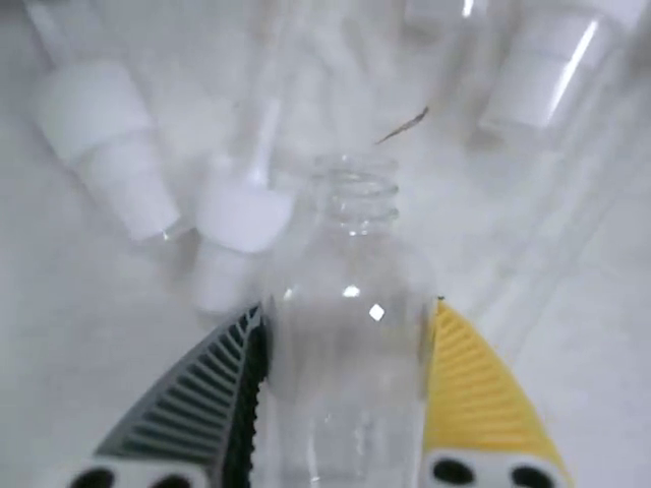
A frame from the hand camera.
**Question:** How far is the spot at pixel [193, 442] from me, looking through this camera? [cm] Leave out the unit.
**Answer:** 9.1

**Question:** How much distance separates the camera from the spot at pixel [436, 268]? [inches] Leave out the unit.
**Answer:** 5.3

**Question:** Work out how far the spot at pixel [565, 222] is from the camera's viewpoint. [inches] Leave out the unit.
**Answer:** 5.0

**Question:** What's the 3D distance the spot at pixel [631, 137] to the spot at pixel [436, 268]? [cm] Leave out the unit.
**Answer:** 6.0

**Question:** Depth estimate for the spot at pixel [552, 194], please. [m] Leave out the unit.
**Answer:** 0.126

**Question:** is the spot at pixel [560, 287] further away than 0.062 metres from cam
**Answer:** Yes.

